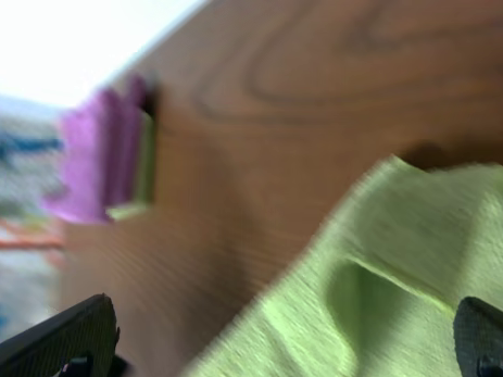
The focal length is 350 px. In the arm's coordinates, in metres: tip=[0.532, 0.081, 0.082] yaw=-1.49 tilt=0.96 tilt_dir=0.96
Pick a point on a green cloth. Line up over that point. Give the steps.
Green cloth: at (432, 238)
Going straight down, the gripper lands at: (407, 296)
Error right in the image ≈ 0.008 m
Error up in the image ≈ 0.022 m
Image right, in the arm's axes = (cos(yaw), sin(yaw)) = (cos(-1.49), sin(-1.49)) = (0.081, -0.997)
Image up, in the arm's axes = (-sin(yaw), cos(yaw)) = (0.997, 0.081)
Move = error right × image right + error up × image up = 0.008 × (0.081, -0.997) + 0.022 × (0.997, 0.081) = (0.023, -0.006) m
New position = tip + move = (0.532, 0.081) + (0.023, -0.006) = (0.555, 0.075) m
Length of the move = √(0.023² + (-0.006)²) = 0.024 m
Lined up before moving (within 0.02 m)? 0.024 ≥ 0.02, so no
